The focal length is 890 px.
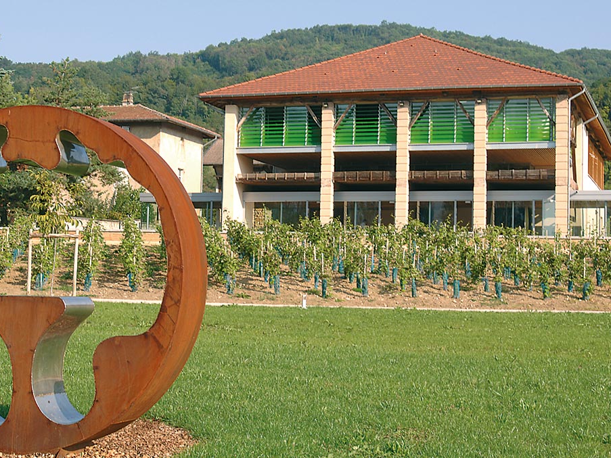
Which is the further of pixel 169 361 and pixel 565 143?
pixel 565 143

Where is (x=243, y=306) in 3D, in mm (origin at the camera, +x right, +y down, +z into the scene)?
(-1464, 1813, 20832)

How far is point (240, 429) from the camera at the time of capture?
7.39 metres

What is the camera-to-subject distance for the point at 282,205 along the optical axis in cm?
4205

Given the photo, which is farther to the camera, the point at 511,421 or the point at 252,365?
the point at 252,365

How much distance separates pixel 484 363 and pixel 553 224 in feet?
90.6

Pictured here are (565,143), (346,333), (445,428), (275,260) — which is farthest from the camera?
(565,143)

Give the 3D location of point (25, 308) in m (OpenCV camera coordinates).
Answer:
(-2.16, 0.62, 6.80)

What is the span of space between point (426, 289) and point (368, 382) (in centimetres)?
1526

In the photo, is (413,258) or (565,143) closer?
(413,258)

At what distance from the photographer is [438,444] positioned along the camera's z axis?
6966 millimetres

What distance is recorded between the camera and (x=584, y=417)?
801 cm

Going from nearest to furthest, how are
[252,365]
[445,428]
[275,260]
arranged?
[445,428]
[252,365]
[275,260]

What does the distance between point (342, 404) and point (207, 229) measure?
58.6 ft

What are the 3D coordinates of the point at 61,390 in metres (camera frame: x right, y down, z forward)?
(-1.96, 1.30, 7.12)

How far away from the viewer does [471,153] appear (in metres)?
39.3

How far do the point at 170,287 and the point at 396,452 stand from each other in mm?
2102

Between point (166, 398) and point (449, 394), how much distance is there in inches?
112

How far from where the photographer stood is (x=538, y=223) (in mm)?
38384

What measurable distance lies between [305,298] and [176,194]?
15.4 metres

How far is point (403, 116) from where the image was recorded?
38.2 metres

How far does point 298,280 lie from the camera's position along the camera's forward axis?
26.0 metres

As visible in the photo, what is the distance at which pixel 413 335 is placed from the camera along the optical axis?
49.1 feet
